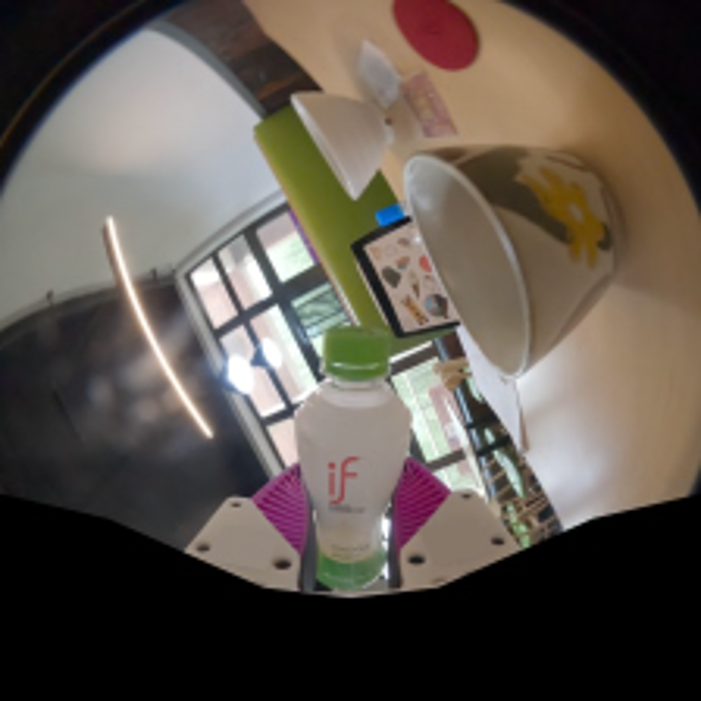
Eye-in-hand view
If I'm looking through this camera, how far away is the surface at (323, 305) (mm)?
3029 mm.
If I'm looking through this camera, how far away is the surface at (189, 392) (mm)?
2745 mm.
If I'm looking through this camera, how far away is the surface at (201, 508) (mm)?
2187 mm.
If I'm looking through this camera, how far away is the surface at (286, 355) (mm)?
3235 mm.
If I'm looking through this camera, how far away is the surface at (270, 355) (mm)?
2502 mm.
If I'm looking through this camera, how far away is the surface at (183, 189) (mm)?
1434 mm.
